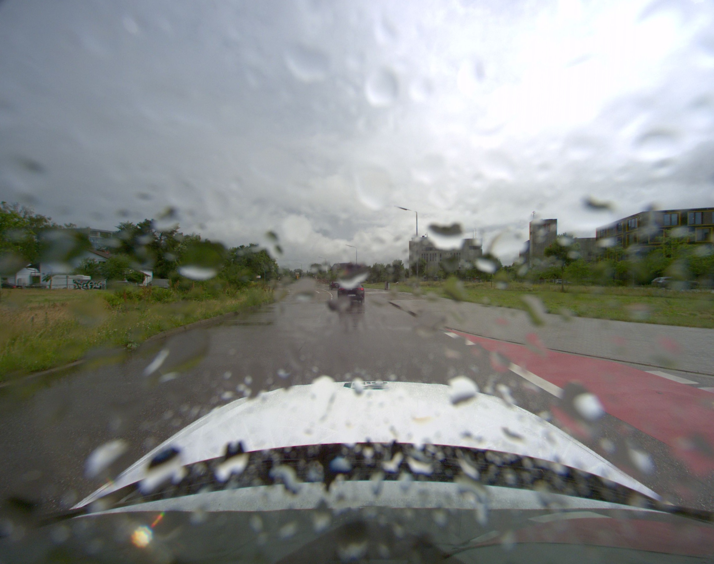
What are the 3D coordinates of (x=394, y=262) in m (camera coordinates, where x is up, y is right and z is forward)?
(4.91, 8.86, 72.48)

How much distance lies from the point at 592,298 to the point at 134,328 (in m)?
24.8

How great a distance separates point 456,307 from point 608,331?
6.25 metres

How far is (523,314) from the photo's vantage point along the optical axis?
1032 centimetres

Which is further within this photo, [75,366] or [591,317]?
[591,317]

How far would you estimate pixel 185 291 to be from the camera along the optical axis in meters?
16.2

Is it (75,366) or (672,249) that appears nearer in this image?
(75,366)

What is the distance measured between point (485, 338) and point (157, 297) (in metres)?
15.7

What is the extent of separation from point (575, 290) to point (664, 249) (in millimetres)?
9162

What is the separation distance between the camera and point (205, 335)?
1039 cm

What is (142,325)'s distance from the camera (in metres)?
7.46

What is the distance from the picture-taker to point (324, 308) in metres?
16.4

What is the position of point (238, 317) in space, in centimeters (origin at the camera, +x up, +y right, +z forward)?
(-187, -635, 1377)

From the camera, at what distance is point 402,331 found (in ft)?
25.5

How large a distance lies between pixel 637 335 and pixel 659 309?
8.16 metres

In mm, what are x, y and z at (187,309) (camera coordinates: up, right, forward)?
(-1223, -7526, 11524)

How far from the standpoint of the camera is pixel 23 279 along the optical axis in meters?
50.5

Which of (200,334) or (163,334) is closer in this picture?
(163,334)

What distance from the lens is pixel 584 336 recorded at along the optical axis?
6.52 metres

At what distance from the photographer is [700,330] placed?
6994 mm

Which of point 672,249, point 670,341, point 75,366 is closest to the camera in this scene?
point 75,366

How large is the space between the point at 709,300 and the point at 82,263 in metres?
77.3

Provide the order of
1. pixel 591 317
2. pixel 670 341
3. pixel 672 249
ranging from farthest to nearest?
pixel 672 249 > pixel 591 317 > pixel 670 341
